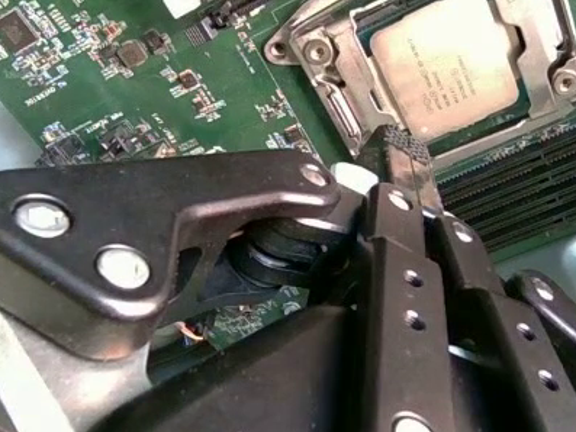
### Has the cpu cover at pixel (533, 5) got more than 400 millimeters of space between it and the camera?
no

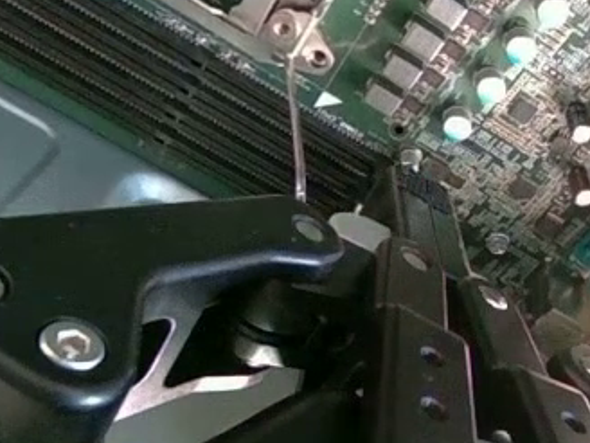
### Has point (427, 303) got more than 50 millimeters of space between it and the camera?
yes

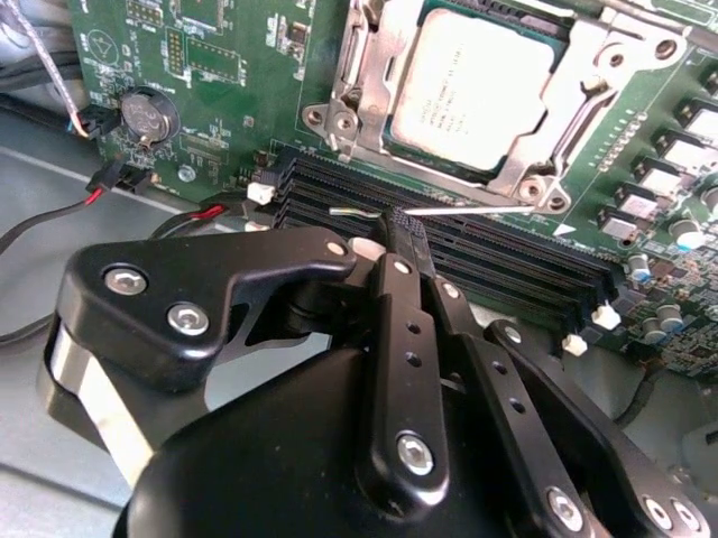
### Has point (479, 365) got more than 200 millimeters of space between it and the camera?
no

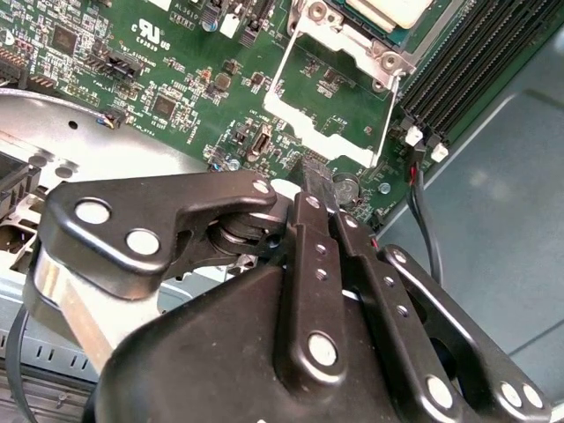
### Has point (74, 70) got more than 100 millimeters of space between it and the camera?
yes

